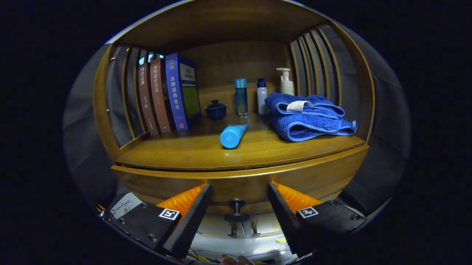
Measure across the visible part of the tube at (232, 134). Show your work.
Real span ≈ 3.2 cm
Opposite edges: (223, 130), (241, 139)
Span in pixels = √((241 - 223)² + (139 - 130)²) = 20 px
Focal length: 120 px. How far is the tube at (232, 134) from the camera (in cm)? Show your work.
Distance from the camera = focal length × real span / span in pixels = 120 × 3.2 / 20 = 19.2 cm
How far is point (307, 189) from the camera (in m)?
0.139
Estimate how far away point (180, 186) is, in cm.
13.2
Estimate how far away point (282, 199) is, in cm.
9.4
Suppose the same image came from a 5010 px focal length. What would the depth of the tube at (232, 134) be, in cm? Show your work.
Distance from the camera = focal length × real span / span in pixels = 5010 × 3.2 / 20 = 801.6 cm
